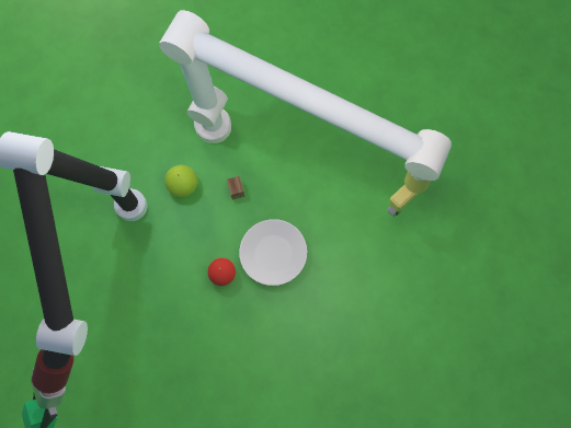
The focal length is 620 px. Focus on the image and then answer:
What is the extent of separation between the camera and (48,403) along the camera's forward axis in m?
1.136

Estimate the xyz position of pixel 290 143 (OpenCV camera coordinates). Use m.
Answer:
(0.014, -0.184, 1.614)

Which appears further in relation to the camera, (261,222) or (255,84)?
(261,222)

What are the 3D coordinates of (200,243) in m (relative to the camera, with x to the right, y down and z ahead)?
(-0.211, 0.073, 1.538)

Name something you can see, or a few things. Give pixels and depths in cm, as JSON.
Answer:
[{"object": "plate", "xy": [273, 252], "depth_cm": 152.6}]

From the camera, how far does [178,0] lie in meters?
1.742

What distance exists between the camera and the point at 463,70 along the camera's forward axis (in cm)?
167.4

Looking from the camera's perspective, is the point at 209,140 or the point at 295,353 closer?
the point at 295,353

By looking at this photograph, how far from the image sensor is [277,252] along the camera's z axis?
1526 millimetres

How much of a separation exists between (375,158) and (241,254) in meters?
0.430

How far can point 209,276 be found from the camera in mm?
1467

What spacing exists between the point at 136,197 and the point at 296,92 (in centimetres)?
53.7

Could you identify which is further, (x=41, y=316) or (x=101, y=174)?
(x=41, y=316)

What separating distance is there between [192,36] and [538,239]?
974 mm

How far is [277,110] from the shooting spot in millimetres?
1642

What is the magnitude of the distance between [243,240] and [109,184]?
0.361 m

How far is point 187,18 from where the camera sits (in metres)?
1.203

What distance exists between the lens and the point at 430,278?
150.8 centimetres
